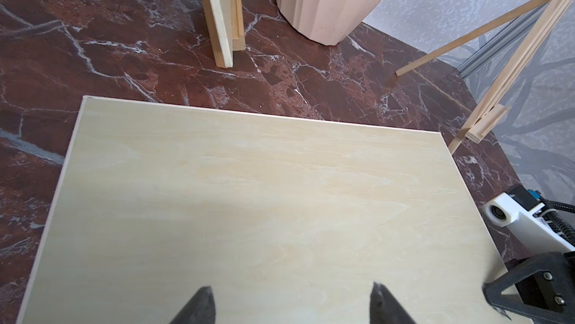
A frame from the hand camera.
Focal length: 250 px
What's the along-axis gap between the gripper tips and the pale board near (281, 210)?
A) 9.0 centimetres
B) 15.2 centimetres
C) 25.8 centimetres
B) 15.2 centimetres
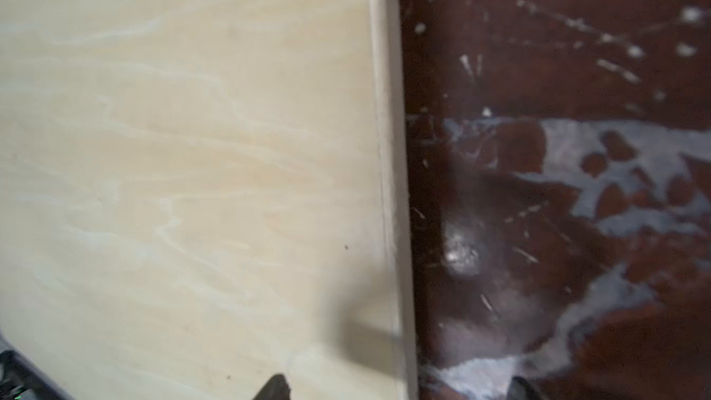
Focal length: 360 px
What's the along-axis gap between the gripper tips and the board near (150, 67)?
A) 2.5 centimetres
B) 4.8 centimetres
B) 4.8 centimetres
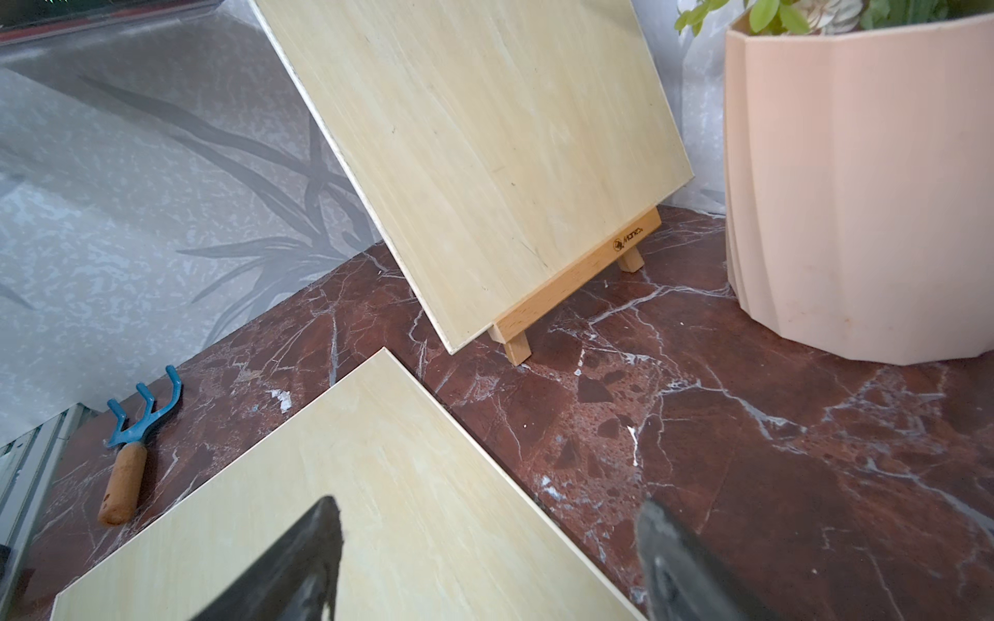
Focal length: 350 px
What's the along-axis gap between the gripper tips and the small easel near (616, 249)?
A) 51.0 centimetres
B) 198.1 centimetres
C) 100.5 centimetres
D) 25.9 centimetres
D) 25.9 centimetres
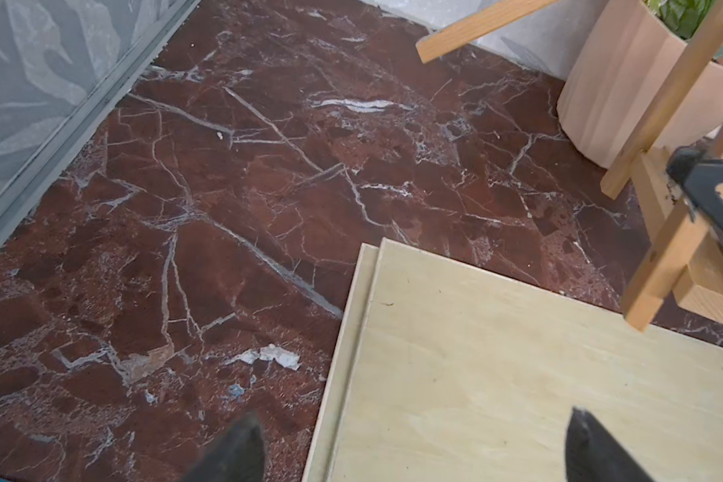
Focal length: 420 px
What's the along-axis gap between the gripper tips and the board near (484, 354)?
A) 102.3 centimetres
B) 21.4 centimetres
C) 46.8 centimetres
B) 21.4 centimetres
